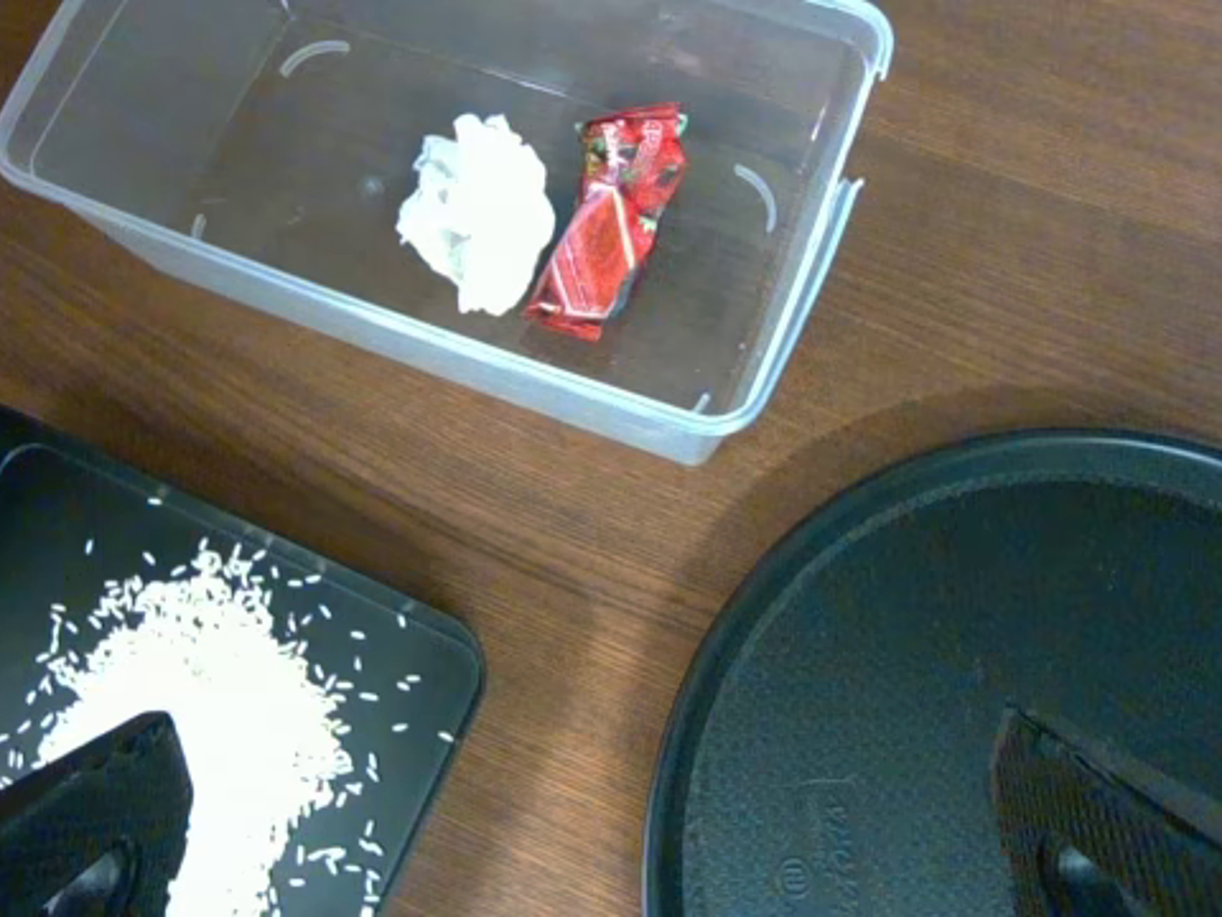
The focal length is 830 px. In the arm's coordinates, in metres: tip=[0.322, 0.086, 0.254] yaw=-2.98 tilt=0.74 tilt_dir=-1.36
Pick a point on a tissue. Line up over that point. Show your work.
Tissue: pixel (477, 212)
Spot straight below the gripper: (620, 714)
Gap right in the image: about -0.062 m
Gap up in the image: about 0.214 m
Image right, in the arm's axes = (cos(yaw), sin(yaw)) = (cos(-2.98), sin(-2.98)) = (-0.987, -0.161)
Image up, in the arm's axes = (-sin(yaw), cos(yaw)) = (0.161, -0.987)
Move = gap right * image right + gap up * image up = -0.062 * (-0.987, -0.161) + 0.214 * (0.161, -0.987) = (0.096, -0.201) m
Target = tip + move = (0.322, 0.086) + (0.096, -0.201) = (0.418, -0.115) m
Distance to move = sqrt(0.096^2 + (-0.201)^2) = 0.223 m
Lined up to begin with (within 0.02 m)? 0.223 >= 0.02, so no
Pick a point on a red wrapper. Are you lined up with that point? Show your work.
Red wrapper: pixel (635, 156)
Spot straight below the gripper: (620, 714)
Gap right in the image: about 0.008 m
Gap up in the image: about 0.248 m
Image right, in the arm's axes = (cos(yaw), sin(yaw)) = (cos(-2.98), sin(-2.98)) = (-0.987, -0.161)
Image up, in the arm's axes = (-sin(yaw), cos(yaw)) = (0.161, -0.987)
Move = gap right * image right + gap up * image up = 0.008 * (-0.987, -0.161) + 0.248 * (0.161, -0.987) = (0.032, -0.246) m
Target = tip + move = (0.322, 0.086) + (0.032, -0.246) = (0.354, -0.160) m
Distance to move = sqrt(0.032^2 + (-0.246)^2) = 0.248 m
Lined up (within 0.02 m)? 0.248 >= 0.02, so no
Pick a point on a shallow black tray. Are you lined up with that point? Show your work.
Shallow black tray: pixel (1098, 576)
Spot straight below the gripper: (620, 714)
Gap right in the image: about 0.206 m
Gap up in the image: about 0.057 m
Image right, in the arm's axes = (cos(yaw), sin(yaw)) = (cos(-2.98), sin(-2.98)) = (-0.987, -0.161)
Image up, in the arm's axes = (-sin(yaw), cos(yaw)) = (0.161, -0.987)
Move = gap right * image right + gap up * image up = 0.206 * (-0.987, -0.161) + 0.057 * (0.161, -0.987) = (-0.194, -0.089) m
Target = tip + move = (0.322, 0.086) + (-0.194, -0.089) = (0.128, -0.003) m
Distance to move = sqrt((-0.194)^2 + (-0.089)^2) = 0.213 m
Lined up (within 0.02 m)? 0.213 >= 0.02, so no
